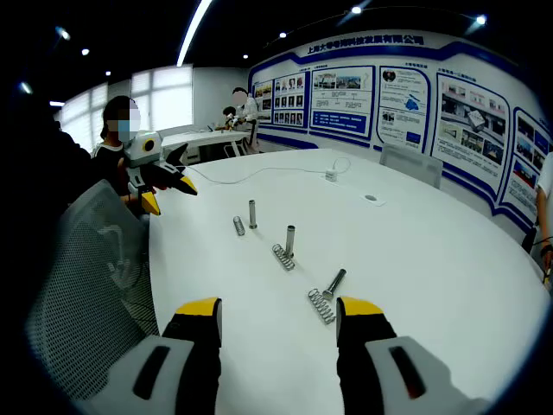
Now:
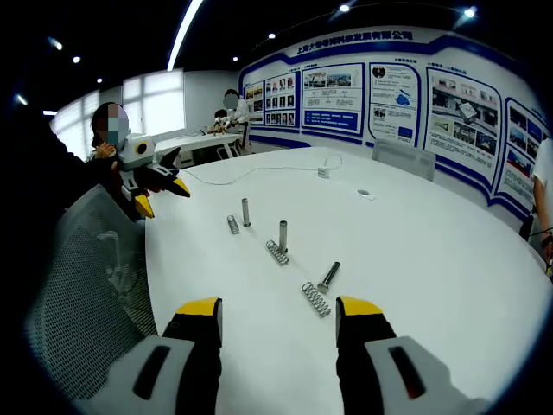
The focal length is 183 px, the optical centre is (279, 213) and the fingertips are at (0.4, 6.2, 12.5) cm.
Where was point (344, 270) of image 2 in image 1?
[349, 277]
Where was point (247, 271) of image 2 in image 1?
[252, 275]
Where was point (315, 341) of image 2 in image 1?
[318, 346]
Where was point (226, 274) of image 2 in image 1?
[230, 276]
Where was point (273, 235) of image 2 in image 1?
[280, 239]
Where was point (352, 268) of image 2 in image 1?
[356, 272]
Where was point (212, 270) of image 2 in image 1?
[216, 271]
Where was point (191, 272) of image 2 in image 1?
[194, 272]
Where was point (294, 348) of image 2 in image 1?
[297, 353]
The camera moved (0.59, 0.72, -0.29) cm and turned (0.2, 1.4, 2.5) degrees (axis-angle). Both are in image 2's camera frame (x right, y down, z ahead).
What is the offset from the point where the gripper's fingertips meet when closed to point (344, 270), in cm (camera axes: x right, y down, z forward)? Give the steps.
In image 1: (349, 277)
Lens distortion: small
With the camera's turn undone = (349, 277) rotated by (-0.2, -1.4, -2.5) degrees = (347, 274)
Disparity in y = 274 - 270 = 4 px, too small to triangulate
Estimated depth ≈ 26.6 cm
Right of the camera ≈ 10.1 cm
Down from the camera ≈ 8.9 cm
Offset = (right, down, depth) - fingertips = (10.1, 8.9, 26.6) - (0.4, 6.2, 12.5) = (9.7, 2.7, 14.1) cm
If I closed now, would that point be between the fingertips? no
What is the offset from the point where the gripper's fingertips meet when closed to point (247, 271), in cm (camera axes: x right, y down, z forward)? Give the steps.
In image 1: (252, 275)
Lens distortion: small
With the camera's turn undone = (252, 275) rotated by (-0.2, -1.4, -2.5) degrees = (250, 277)
Disparity in y = 277 - 271 = 6 px, too small to triangulate
Estimated depth ≈ 26.6 cm
Right of the camera ≈ -4.9 cm
Down from the camera ≈ 8.9 cm
Offset = (right, down, depth) - fingertips = (-4.9, 8.9, 26.6) - (0.4, 6.2, 12.5) = (-5.3, 2.7, 14.1) cm
If I closed now, would that point be between the fingertips? no
